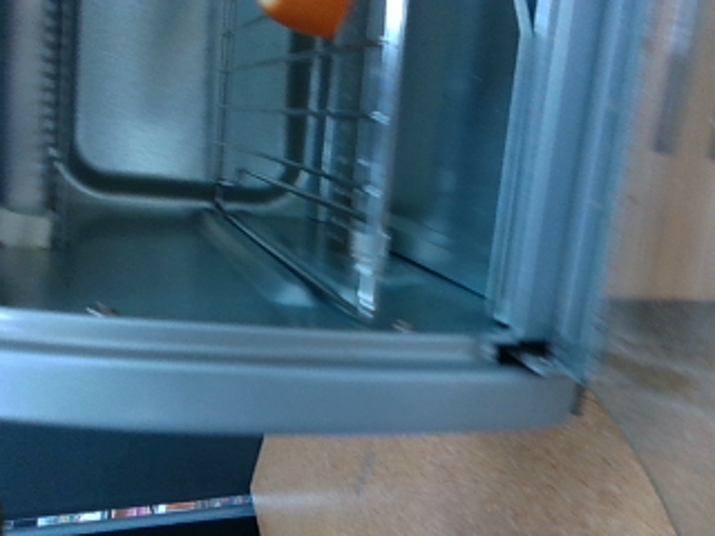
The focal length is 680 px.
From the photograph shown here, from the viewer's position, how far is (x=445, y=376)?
188mm

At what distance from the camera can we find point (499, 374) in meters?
0.19

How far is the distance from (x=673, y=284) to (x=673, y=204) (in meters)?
0.03

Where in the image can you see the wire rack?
(313,135)

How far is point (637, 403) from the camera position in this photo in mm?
270

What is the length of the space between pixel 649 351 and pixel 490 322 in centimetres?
8.2

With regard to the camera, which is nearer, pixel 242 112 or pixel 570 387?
pixel 570 387

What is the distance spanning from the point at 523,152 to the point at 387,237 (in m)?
0.11

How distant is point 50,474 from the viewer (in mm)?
675

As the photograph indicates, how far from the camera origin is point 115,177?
0.36 metres

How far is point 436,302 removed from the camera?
227 mm

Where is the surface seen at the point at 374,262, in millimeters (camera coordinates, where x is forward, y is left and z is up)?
(181, -1, 1)

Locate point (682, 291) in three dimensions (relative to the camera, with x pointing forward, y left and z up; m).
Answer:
(0.218, -0.099, -0.008)

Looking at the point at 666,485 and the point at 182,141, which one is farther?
the point at 182,141

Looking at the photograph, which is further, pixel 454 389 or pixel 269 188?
pixel 269 188

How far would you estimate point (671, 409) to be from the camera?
0.26 meters

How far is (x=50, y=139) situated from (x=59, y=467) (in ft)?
1.77

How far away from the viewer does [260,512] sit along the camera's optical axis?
2.499 ft
